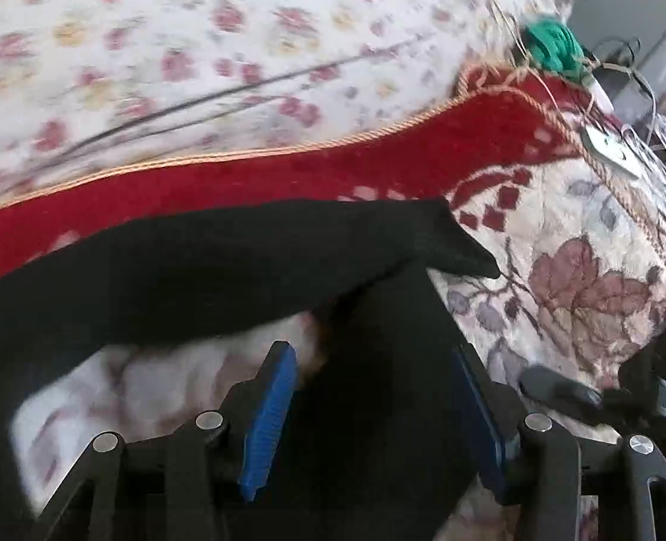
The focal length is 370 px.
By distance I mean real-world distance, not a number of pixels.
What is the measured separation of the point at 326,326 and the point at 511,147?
0.297m

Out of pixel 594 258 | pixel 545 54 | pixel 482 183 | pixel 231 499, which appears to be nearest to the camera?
pixel 231 499

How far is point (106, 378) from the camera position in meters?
0.162

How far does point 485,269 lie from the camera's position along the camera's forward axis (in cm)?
29.8

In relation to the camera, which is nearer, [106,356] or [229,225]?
[106,356]

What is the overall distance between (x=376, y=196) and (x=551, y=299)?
20.7cm

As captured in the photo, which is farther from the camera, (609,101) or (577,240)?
(609,101)

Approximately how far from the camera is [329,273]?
0.219 meters

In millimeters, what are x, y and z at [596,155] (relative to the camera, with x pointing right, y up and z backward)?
(310, 139, -337)

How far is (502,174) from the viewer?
0.362 metres

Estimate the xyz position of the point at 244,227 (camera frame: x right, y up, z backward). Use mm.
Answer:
(-53, 25, -210)

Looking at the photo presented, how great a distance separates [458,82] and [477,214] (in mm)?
184

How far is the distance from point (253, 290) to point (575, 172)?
0.352 meters

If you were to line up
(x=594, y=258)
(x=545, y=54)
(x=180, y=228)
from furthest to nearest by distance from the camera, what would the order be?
(x=545, y=54) → (x=594, y=258) → (x=180, y=228)

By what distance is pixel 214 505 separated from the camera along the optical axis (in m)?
0.056

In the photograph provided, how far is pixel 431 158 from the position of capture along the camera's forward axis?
0.392 meters

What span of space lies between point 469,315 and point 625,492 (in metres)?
0.227

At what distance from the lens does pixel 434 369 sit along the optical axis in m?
0.189

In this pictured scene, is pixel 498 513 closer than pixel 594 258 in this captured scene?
Yes

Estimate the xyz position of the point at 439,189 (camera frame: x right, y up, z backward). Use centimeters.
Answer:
(11.7, 9.0, -38.4)

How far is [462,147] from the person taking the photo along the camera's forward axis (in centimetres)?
38.3

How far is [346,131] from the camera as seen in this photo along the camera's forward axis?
374 millimetres

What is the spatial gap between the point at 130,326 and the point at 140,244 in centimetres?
4.4
